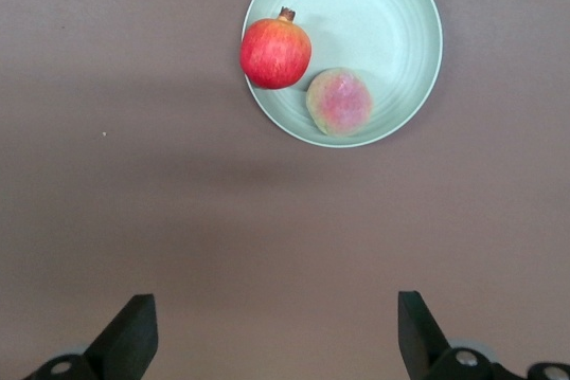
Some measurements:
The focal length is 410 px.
(1) the red fruit at (274,47) less than 20 in from the end effector fingertips
Solution: Yes
(2) does the tool need to go right to center on the peach
Solution: Yes
(3) Report fingertip-to-pale green plate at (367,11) range. Answer in inches. No need to be exact.
Solution: 15 in
